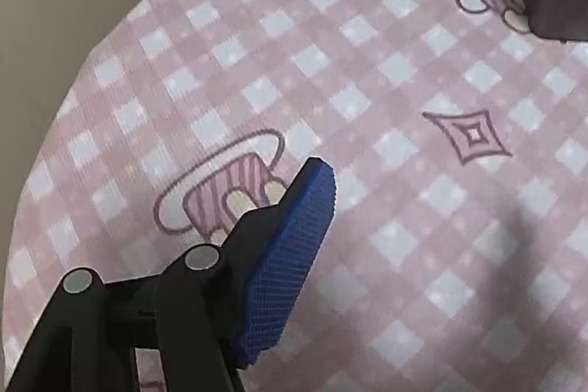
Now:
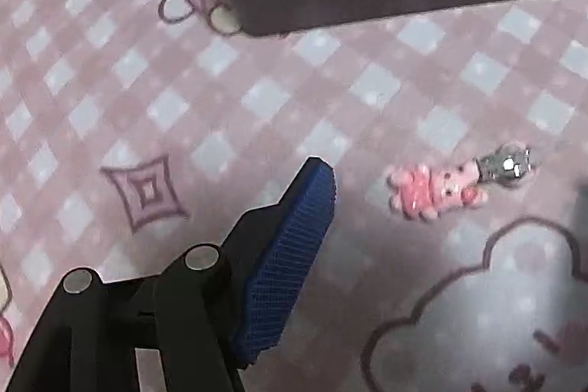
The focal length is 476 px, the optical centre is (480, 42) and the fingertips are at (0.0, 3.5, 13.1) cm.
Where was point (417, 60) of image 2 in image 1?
out of view
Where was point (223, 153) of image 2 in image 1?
[535, 115]
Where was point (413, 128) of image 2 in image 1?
out of view
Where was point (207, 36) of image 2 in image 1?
[505, 29]
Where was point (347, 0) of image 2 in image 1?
out of view
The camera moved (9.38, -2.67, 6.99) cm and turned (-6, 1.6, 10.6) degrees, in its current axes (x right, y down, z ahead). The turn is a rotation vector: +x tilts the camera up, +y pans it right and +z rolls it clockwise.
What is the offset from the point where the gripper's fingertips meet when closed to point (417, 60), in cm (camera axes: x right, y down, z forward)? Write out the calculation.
Same point in image 1: out of view, so can't triangulate
Depth ≈ 14.9 cm
Right of the camera = (x - centre x) × depth / focal length = (417 - 480) × 14.9 / 476 = -2.0 cm
Down from the camera = (y - centre y) × depth / focal length = (60 - 42) × 14.9 / 476 = 0.6 cm
Offset = (right, down, depth) - fingertips = (-2.0, 0.6, 14.9) - (0.0, 3.5, 13.1) = (-2.0, -2.9, 1.8) cm
Would closing now pinch that exact spot? no
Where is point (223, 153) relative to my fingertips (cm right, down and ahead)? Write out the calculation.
Same point in image 1: (535, 115)
Lens distortion: too large to triangulate
Depth ≈ 12.1 cm
Right of the camera ≈ -7.4 cm
Down from the camera ≈ 3.2 cm
Offset = (right, down, depth) - fingertips = (-7.4, 3.2, 12.1) - (0.0, 3.5, 13.1) = (-7.4, -0.3, -1.0) cm
Would closing now pinch that exact spot? no
